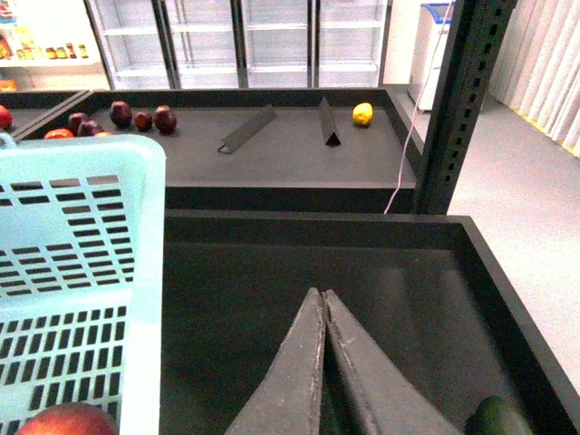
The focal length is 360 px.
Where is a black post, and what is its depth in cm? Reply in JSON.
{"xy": [454, 100], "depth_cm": 59.4}
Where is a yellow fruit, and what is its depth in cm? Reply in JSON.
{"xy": [362, 112], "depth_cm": 120.6}
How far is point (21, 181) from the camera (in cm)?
30.0
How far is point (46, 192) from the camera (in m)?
0.313
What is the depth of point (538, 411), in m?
0.446
